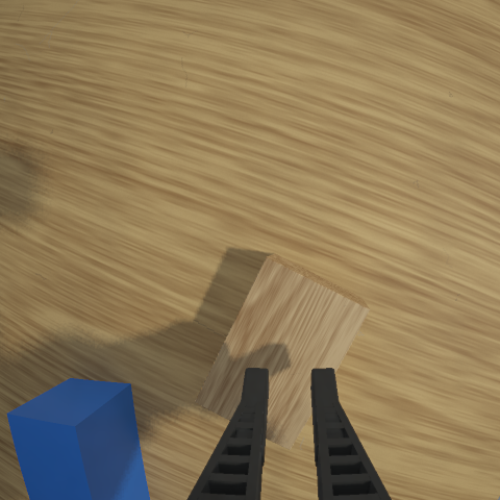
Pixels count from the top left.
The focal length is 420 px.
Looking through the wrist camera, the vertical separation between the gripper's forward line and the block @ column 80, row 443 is 4.5 cm down.
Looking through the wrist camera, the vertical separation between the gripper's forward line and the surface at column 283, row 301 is 1.3 cm up.
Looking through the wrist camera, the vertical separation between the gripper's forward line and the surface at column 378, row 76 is 11.1 cm up.
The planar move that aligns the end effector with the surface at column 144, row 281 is 8.1 cm left and 0.1 cm up.
